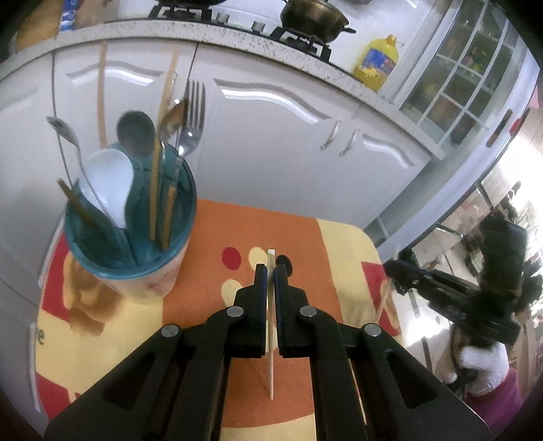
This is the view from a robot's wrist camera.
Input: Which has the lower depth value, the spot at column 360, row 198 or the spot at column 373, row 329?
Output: spot at column 373, row 329
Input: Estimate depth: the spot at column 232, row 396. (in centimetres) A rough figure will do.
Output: 17
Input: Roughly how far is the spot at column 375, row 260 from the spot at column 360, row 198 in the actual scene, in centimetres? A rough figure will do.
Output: 45
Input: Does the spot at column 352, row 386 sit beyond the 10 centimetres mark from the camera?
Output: No
